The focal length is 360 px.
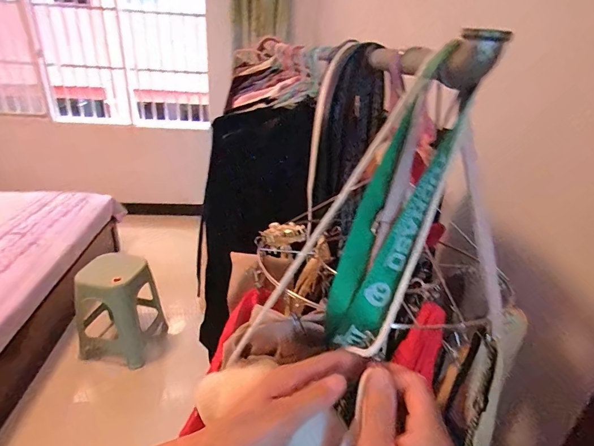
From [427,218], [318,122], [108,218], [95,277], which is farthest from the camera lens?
[108,218]

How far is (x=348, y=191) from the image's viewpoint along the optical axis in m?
0.326

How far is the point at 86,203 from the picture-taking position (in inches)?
92.43

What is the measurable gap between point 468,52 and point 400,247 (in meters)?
0.154

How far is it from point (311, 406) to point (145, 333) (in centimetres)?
190.7

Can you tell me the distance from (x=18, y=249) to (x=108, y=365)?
2.521 ft

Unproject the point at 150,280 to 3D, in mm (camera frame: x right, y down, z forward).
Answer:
(-769, 301, 1879)

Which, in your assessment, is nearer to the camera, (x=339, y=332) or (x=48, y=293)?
(x=339, y=332)

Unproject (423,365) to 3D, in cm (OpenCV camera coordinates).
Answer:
(16.9, 19.1, 48.1)

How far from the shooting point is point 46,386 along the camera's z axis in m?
1.738

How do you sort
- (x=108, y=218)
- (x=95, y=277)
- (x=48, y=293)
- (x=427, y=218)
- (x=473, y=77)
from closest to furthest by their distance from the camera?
(x=473, y=77) < (x=427, y=218) < (x=95, y=277) < (x=48, y=293) < (x=108, y=218)

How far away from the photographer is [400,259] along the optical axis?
0.306 m

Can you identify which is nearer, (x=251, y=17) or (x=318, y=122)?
(x=318, y=122)

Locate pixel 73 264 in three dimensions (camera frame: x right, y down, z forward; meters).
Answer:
(-1.252, 0.233, 2.008)

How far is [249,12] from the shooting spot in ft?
8.415

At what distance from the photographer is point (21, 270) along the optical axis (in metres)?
1.739

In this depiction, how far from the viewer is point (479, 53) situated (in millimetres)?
253

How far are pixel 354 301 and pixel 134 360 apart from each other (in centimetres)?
194.3

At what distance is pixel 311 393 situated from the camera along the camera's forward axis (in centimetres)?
29.4

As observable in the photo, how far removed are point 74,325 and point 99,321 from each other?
0.118m

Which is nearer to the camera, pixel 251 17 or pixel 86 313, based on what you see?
pixel 86 313

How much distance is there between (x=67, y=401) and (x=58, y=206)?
3.837 feet

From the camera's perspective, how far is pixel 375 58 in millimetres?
459
